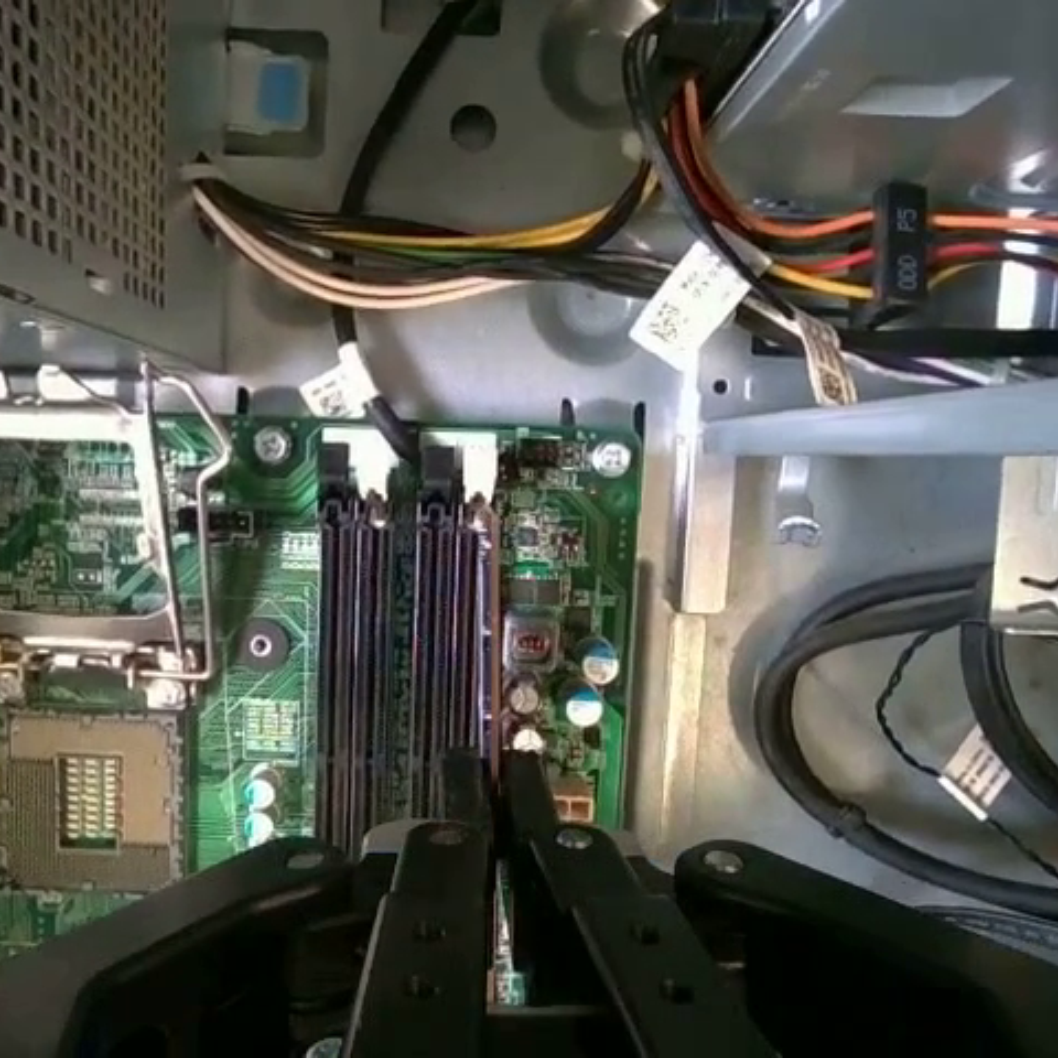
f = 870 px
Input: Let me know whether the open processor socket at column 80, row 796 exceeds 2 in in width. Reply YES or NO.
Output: NO.
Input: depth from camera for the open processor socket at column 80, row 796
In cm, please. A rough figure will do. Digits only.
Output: 19
